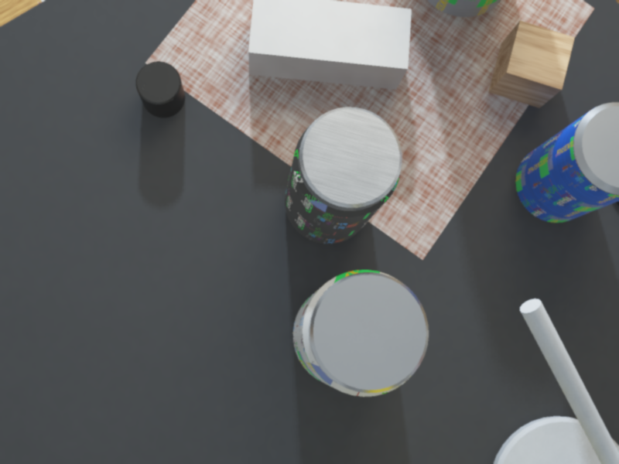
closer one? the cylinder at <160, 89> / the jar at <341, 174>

the jar

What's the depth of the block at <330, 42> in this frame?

approximately 58.0 cm

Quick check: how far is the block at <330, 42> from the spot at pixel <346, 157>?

approximately 15.9 cm

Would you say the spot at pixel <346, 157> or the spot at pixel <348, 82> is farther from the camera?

the spot at pixel <348, 82>

